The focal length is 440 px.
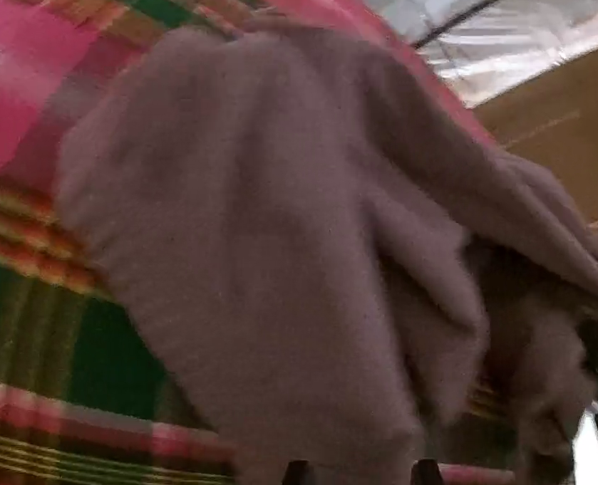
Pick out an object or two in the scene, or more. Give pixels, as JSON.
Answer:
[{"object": "fleece", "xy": [284, 256]}]

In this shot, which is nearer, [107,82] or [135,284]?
[135,284]

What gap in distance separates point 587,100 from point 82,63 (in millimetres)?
1605

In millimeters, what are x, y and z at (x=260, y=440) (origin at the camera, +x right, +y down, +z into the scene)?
(-16, 75, 156)

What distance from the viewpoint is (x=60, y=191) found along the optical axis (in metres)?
0.16

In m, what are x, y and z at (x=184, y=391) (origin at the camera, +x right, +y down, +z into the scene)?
(-0.046, 0.056, 0.160)

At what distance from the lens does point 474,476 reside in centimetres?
25.1

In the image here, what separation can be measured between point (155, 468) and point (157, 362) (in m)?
0.04

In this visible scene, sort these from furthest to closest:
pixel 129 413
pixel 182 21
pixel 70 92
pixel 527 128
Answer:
1. pixel 527 128
2. pixel 182 21
3. pixel 70 92
4. pixel 129 413

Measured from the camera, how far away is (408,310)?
218 mm

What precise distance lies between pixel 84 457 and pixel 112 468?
0.037ft

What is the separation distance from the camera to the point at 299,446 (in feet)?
0.50

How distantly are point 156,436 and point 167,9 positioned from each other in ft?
0.86

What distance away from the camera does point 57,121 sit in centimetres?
17.6

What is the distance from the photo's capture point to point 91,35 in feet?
0.69

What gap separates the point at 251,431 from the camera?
15.7 cm

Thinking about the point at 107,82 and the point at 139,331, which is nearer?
the point at 139,331

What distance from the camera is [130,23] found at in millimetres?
232
